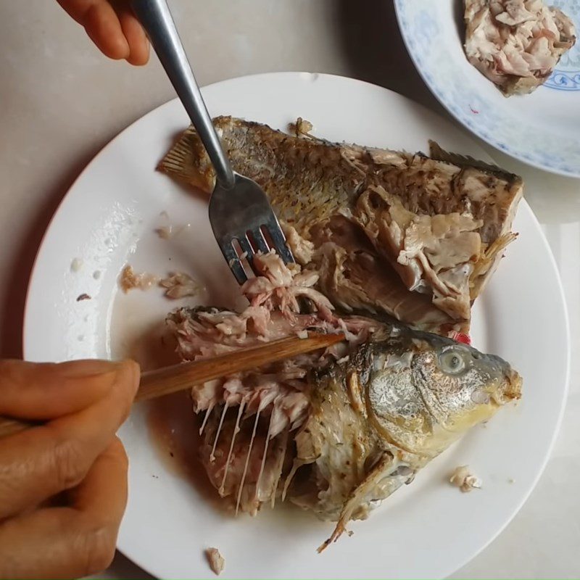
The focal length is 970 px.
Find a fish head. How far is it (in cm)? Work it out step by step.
Location: (432, 390)
Edge pixels: (365, 393), (520, 386)
Span in the image = √((520 − 365)² + (393 − 386)²) = 155 px
Actual span ≈ 7.3 cm
Depth = focal length × actual span ÷ span in the image = 970 × 7.3 ÷ 155 = 45.7 cm
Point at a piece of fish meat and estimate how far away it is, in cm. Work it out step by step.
Location: (374, 218)
Edge pixels: (177, 143), (496, 264)
Span in the image = √((496 − 177)² + (264 − 143)²) = 341 px
Actual span ≈ 17.6 cm
Depth = focal length × actual span ÷ span in the image = 970 × 17.6 ÷ 341 = 50.1 cm
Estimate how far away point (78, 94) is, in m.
0.55
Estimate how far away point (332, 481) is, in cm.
45.1
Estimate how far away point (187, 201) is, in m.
0.52
